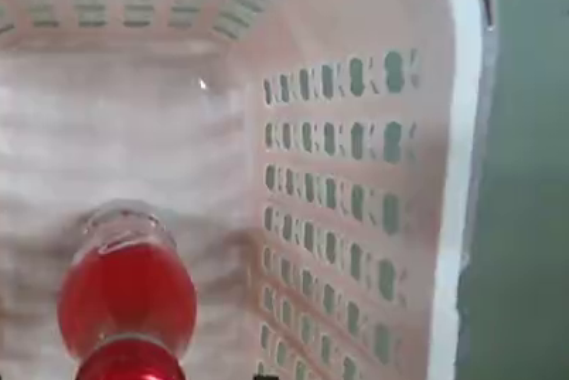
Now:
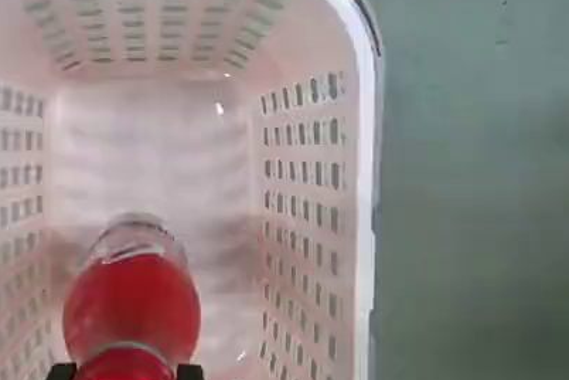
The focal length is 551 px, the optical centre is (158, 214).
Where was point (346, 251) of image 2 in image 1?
[406, 330]
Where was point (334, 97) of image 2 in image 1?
[396, 86]
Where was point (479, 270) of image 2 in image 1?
[524, 301]
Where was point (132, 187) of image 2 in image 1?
[88, 198]
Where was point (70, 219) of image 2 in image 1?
[5, 238]
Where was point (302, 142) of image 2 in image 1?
[328, 150]
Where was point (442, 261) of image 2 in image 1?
[480, 291]
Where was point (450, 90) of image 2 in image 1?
[502, 74]
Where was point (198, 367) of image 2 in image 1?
on the gripper
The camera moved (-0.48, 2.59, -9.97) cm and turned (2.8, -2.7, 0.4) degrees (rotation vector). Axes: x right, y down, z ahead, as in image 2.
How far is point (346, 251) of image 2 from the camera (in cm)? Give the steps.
Same point in image 1: (406, 330)
Lens distortion: small
With the camera's turn undone = (406, 330) rotated by (-2.8, 2.7, -0.4) degrees = (442, 360)
Shift in y = 360 − 251 = 109 px
Pixels from centre = 360 − 214 = 146 px
Depth = (focal length × move down − pixels from centre × move ahead) ÷ shift = (551 × 2.59 − 146 × (-9.97)) ÷ 109 = (1427.09 − (-1455.62)) ÷ 109 = 2882.71 ÷ 109 = 26.4 cm
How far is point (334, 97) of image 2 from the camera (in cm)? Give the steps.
Same point in image 1: (396, 86)
Lens distortion: small
With the camera's turn undone = (396, 86) rotated by (-2.8, 2.7, -0.4) degrees = (424, 110)
Shift in x = 424 − 334 = 90 px
Pixels from centre = 424 − 158 = 266 px
Depth = (focal length × move right − pixels from centre × move ahead) ÷ shift = (551 × (-0.48) − 266 × (-9.97)) ÷ 90 = (-264.48 − (-2652.02)) ÷ 90 = 2387.54 ÷ 90 = 26.5 cm
